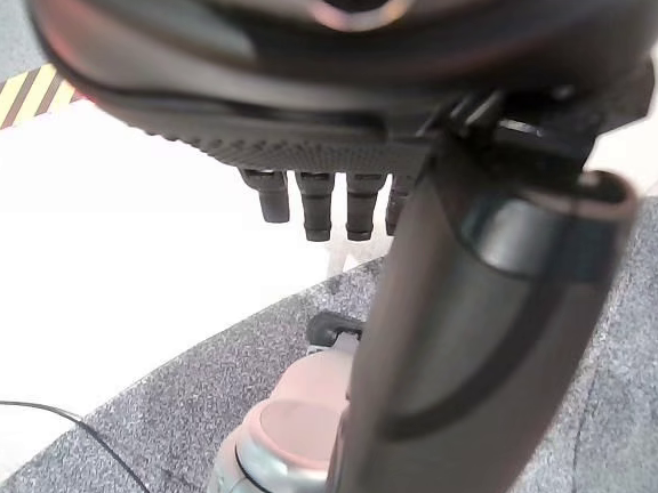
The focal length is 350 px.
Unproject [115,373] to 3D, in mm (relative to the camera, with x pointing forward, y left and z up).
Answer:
(524, 325, -194)

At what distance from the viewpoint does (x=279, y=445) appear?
175 mm

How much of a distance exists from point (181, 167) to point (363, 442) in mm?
565

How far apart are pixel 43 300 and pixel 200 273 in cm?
24.6

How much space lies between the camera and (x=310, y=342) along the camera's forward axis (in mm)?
525

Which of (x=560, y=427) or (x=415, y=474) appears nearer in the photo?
(x=415, y=474)

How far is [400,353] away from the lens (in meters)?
0.076

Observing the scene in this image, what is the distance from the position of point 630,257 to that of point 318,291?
493 millimetres

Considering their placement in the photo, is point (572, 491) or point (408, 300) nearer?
point (408, 300)

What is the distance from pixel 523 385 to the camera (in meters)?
0.063

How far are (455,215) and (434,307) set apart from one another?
0.019 metres

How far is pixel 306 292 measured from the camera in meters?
0.539

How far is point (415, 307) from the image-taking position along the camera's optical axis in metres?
0.071

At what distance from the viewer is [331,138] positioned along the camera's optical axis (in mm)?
65

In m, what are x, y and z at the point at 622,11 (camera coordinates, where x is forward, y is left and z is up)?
(0.047, -0.039, 0.032)

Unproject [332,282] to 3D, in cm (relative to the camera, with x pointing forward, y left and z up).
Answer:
(54.0, -0.6, -5.6)

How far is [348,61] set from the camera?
5.0 cm

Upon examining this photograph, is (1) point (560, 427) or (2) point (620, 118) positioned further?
(1) point (560, 427)

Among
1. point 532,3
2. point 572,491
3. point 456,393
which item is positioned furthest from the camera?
point 572,491

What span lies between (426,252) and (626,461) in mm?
702

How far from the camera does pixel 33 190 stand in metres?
0.569

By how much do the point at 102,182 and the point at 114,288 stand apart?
0.173 metres

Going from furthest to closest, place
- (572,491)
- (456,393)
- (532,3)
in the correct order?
(572,491) > (456,393) > (532,3)
